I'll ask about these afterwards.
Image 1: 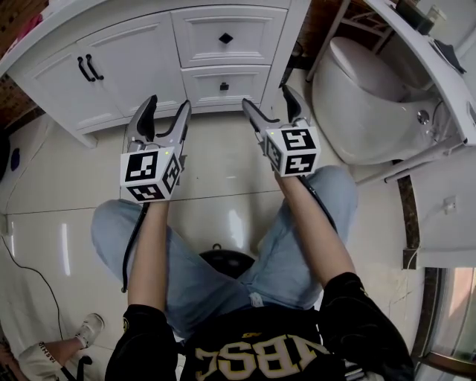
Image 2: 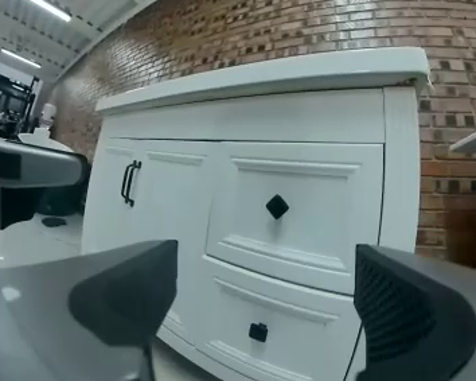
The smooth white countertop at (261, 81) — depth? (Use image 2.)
~30.8 centimetres.

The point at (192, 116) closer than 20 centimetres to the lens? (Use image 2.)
No.

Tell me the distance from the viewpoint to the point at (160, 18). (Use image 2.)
~153.5 centimetres.

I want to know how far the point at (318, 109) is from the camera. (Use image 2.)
~29.0 centimetres.

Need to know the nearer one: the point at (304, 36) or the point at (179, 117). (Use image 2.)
The point at (179, 117).

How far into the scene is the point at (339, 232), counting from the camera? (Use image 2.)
~27.3 centimetres.

